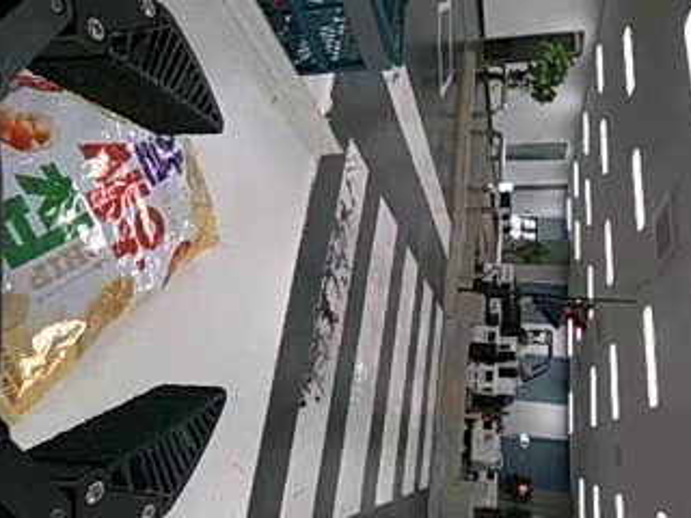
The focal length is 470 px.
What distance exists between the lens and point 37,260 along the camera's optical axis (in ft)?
0.84

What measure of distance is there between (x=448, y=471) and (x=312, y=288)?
516.1cm

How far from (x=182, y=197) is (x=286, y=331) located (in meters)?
1.94

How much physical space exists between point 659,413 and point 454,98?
505.0cm

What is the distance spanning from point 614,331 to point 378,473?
6.03 metres

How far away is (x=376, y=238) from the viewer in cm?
351.4

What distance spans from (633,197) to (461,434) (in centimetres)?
450.8

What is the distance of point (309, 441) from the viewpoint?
252.4 cm

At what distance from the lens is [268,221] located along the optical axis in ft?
1.99

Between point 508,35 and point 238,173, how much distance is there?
1101.5cm

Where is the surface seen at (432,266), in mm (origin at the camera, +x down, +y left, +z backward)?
(91, -1080, -5691)

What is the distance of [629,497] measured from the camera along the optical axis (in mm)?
6327

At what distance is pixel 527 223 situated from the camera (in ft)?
45.26

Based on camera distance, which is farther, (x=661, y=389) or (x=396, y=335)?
(x=661, y=389)

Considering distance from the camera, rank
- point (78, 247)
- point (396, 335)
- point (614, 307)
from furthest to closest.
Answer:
point (614, 307)
point (396, 335)
point (78, 247)

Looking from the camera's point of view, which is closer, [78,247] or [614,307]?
[78,247]

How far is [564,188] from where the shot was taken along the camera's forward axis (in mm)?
13308

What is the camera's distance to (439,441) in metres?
6.27

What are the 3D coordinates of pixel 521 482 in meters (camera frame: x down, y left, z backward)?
(5.843, -4.589, -11.796)

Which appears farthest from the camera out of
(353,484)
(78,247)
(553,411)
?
(553,411)

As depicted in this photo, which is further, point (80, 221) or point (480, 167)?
point (480, 167)

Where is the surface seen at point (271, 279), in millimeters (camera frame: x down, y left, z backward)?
(26, 94, -616)

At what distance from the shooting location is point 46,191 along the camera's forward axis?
0.851 feet
